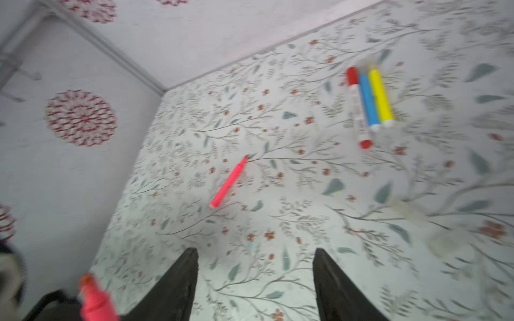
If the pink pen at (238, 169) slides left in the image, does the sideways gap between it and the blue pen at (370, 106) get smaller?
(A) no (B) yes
A

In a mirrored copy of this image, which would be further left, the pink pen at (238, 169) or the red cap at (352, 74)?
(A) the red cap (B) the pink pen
A

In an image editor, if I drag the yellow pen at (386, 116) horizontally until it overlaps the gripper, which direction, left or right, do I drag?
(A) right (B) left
B

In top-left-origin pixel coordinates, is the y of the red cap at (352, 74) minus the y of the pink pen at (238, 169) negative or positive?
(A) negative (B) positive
A

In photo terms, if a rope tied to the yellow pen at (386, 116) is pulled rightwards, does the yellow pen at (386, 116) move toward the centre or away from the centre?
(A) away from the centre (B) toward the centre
A

